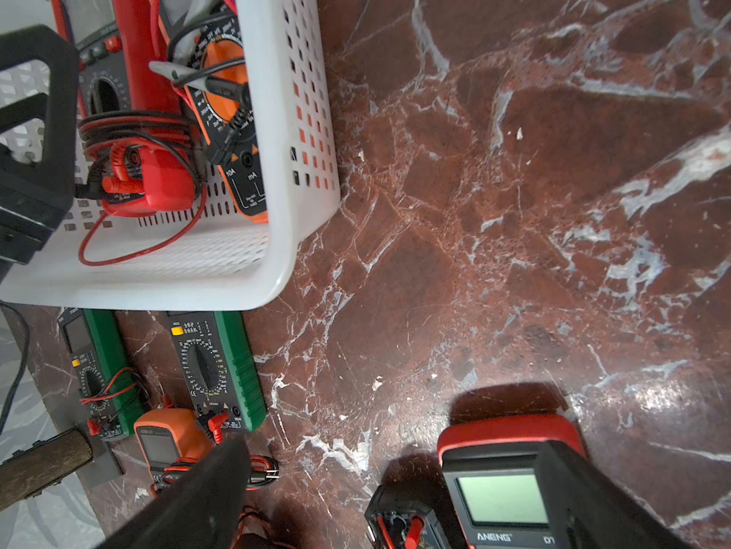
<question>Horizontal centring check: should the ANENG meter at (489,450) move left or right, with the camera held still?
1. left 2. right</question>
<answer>1.</answer>
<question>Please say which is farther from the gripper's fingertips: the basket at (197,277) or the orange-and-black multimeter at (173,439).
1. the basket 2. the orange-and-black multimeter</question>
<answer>2.</answer>
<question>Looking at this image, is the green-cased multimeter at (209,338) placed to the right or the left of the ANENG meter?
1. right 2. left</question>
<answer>2.</answer>
